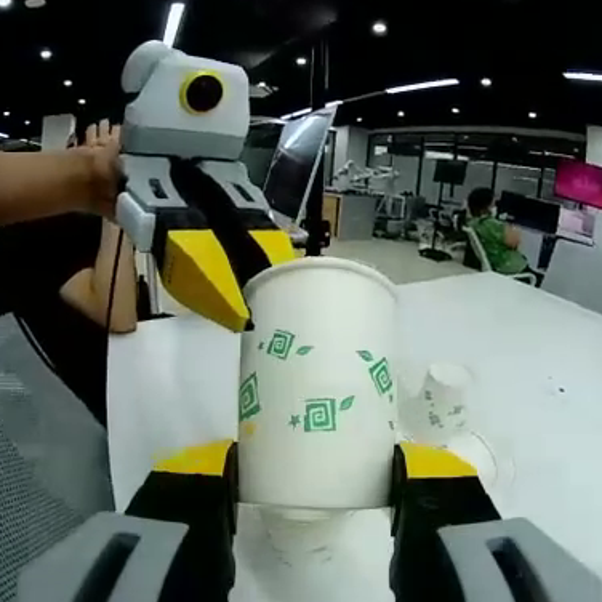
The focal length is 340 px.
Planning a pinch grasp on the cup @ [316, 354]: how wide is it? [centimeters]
5.2 centimeters
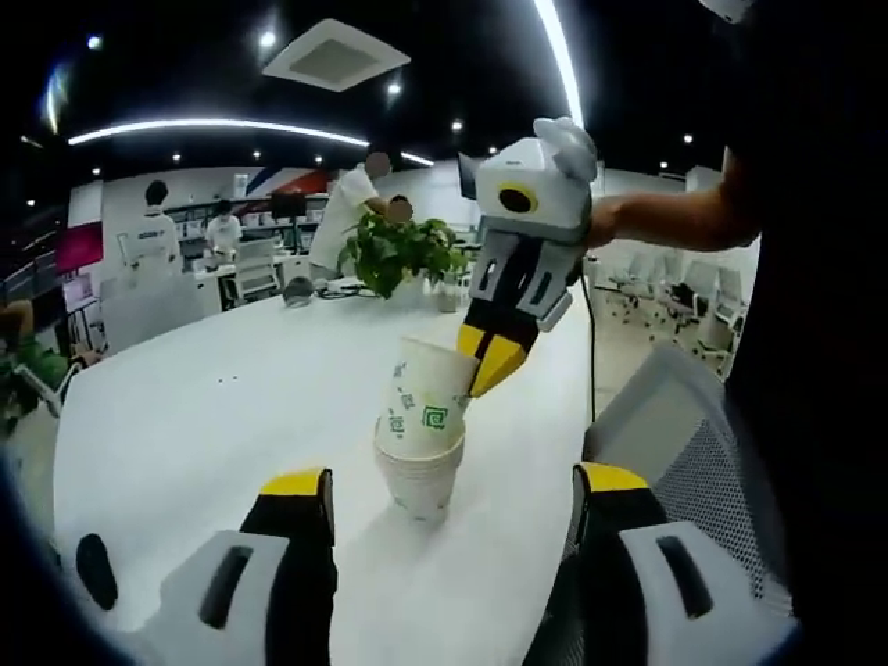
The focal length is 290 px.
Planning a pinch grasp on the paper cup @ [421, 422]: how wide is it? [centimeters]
5.5 centimeters
